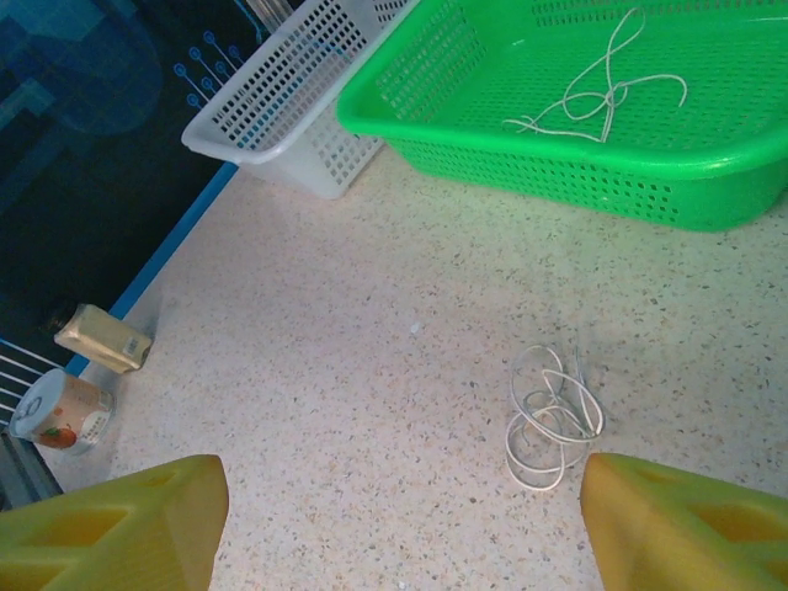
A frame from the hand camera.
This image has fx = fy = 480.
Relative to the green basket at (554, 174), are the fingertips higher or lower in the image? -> lower
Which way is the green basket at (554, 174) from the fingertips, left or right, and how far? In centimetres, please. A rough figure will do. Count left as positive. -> -10
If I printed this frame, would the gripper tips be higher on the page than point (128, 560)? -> yes
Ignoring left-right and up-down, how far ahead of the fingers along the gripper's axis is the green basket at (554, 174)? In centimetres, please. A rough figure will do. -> 25
